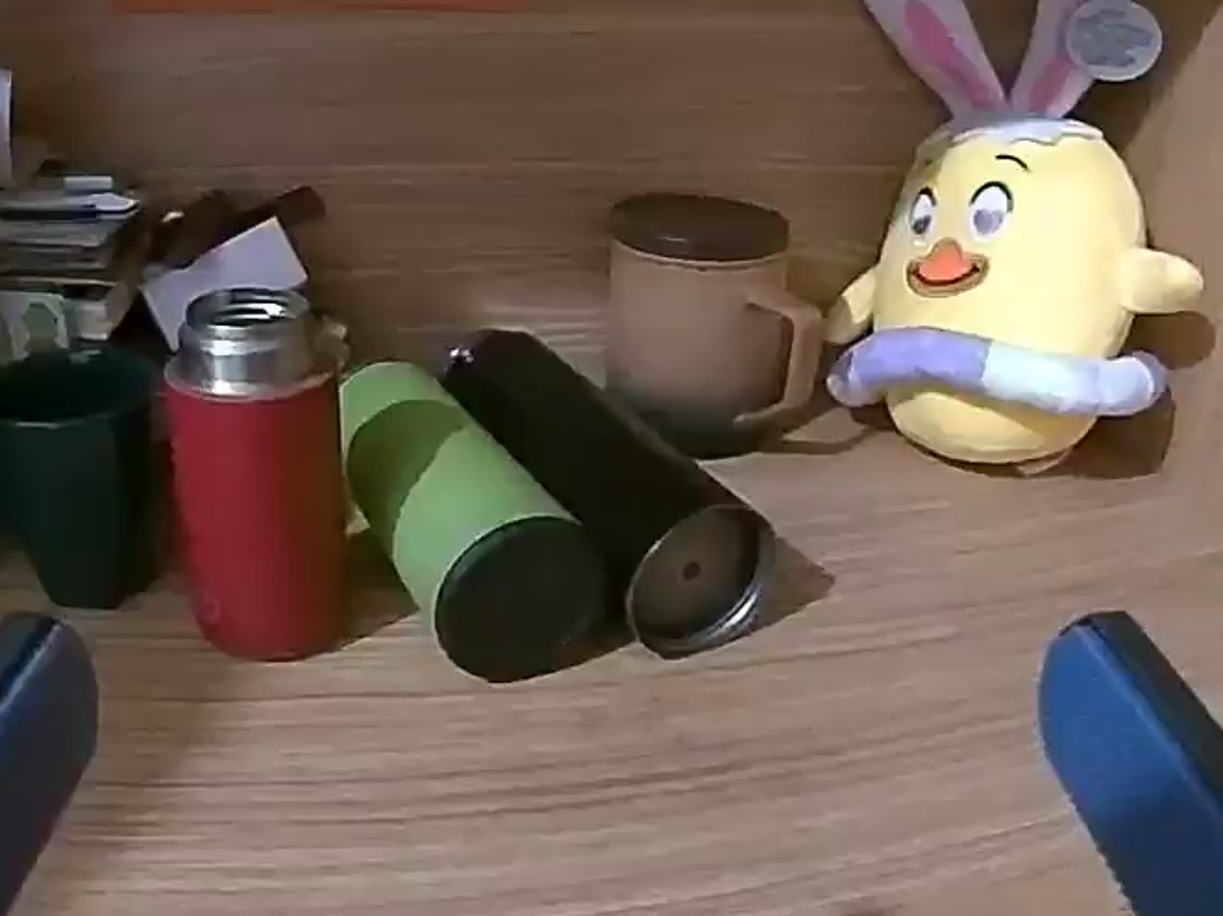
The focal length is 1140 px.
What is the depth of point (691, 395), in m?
0.549
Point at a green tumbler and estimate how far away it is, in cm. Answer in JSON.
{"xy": [472, 537], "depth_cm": 37.1}
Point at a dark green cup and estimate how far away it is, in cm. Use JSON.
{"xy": [91, 461], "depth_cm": 38.2}
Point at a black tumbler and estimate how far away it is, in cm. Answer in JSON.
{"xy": [687, 554], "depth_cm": 40.5}
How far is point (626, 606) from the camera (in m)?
0.389
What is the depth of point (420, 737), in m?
0.358
